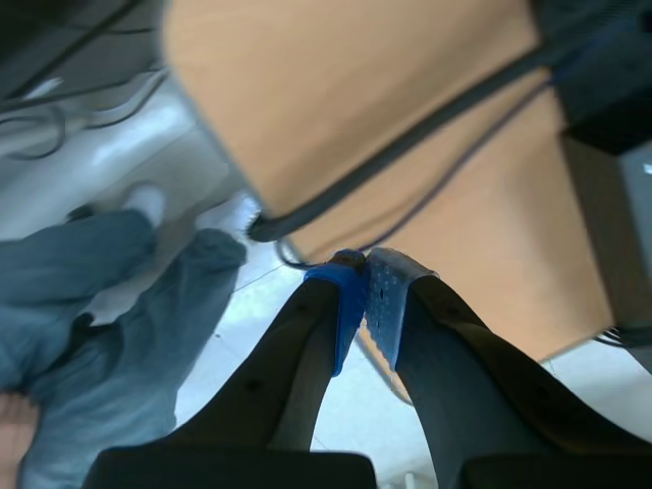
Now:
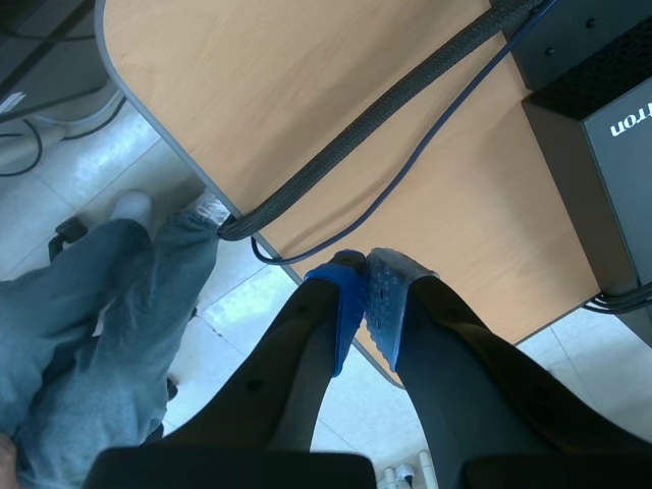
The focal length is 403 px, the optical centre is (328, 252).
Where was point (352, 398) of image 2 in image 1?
[344, 411]
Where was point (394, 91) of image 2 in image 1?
[438, 112]
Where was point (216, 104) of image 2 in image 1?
[262, 108]
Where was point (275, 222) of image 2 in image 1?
[305, 228]
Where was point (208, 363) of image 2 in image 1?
[203, 362]
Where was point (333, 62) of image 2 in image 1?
[380, 79]
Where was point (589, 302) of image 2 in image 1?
[601, 334]
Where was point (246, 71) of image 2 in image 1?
[295, 80]
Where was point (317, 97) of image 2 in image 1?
[361, 110]
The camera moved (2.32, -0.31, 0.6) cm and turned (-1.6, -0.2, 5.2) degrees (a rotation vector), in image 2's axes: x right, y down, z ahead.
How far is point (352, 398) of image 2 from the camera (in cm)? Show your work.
Match in image 1: (344, 411)
Lens distortion: small
With the camera's turn undone = (344, 411) rotated by (1.6, 0.2, -5.2) degrees = (359, 396)
Shift in x = 359 - 352 = 7 px, too small to triangulate
Depth ≈ 144.5 cm
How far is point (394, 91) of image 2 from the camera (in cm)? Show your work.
Match in image 1: (438, 112)
Lens distortion: small
With the camera's turn undone = (438, 112) rotated by (1.6, 0.2, -5.2) degrees = (427, 90)
Shift in x = 427 - 394 = 33 px
Pixels from centre = 427 - 328 = 99 px
Depth = (focal length · move right - pixels from centre · move ahead) / shift = (403 · 2.32 - 99 · 0.6) / 33 = (934.96 - 59.4) / 33 = 875.56 / 33 = 26.5 cm
